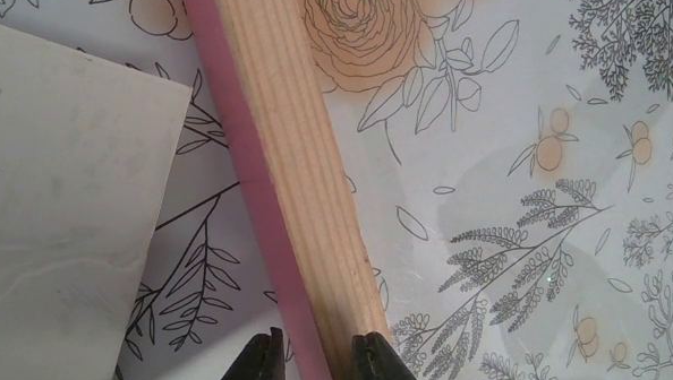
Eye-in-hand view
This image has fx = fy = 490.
From the lens, the point at <96, 373> is about 8.8 cm away.
The point at <520, 170> has a depth from the camera of 14.8 cm.
Of the point at <270, 340> and the point at <666, 241>, the camera is closer to the point at <270, 340>.
As far as I can tell, the point at <488, 274> is 14.3 cm from the camera.
In camera coordinates, the point at <170, 210> has a depth of 9.9 cm.
Going straight from the point at <666, 241> to the point at <488, 274> covers 8.8 cm.
Between the point at <340, 364> and the point at <170, 210>, the distance is 4.6 cm.
